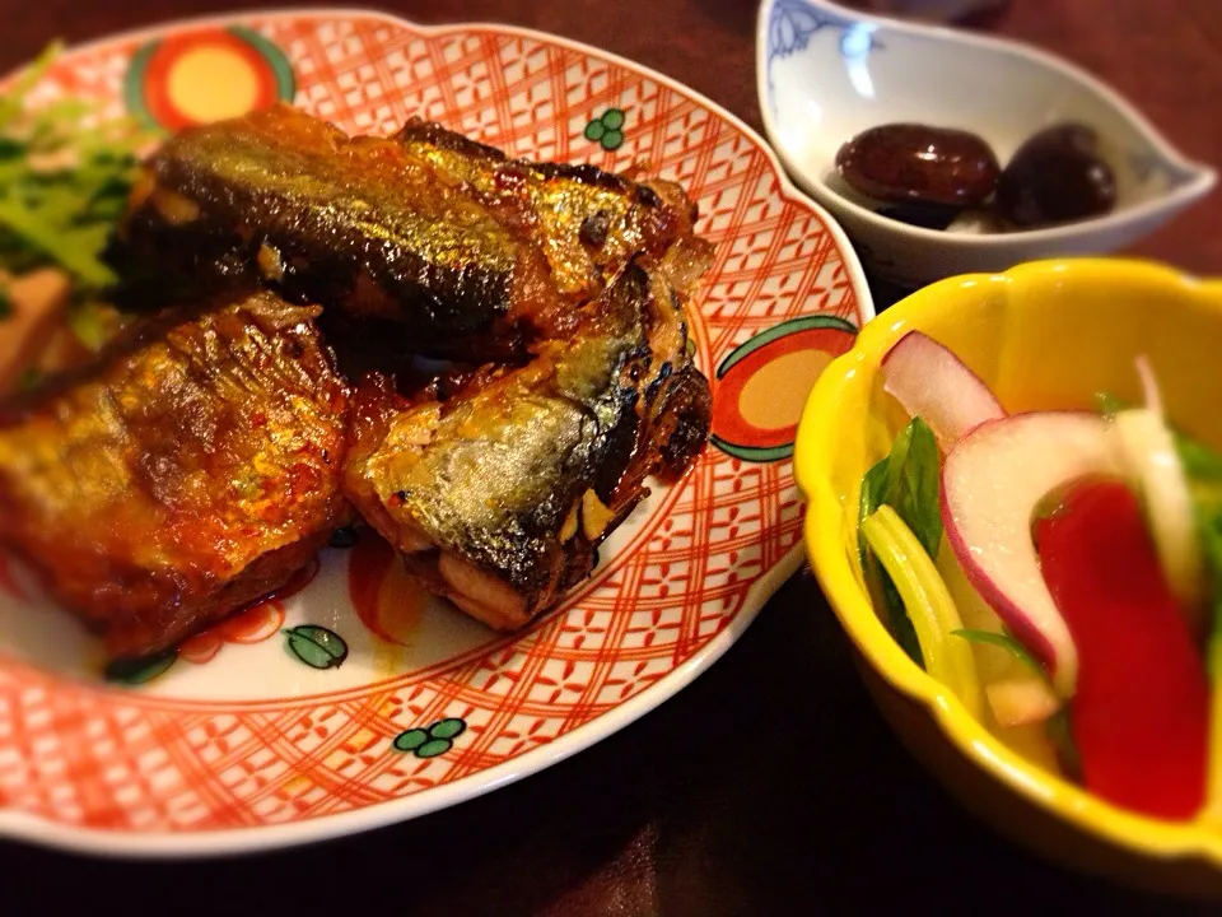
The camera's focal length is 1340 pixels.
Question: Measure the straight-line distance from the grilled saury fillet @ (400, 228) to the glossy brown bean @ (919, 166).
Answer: About 3.5 inches

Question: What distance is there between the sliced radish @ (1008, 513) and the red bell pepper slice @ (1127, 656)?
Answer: About 1.0 inches

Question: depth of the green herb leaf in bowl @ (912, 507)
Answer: About 7.2 inches

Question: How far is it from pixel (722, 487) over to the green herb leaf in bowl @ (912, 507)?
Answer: About 1.9 inches

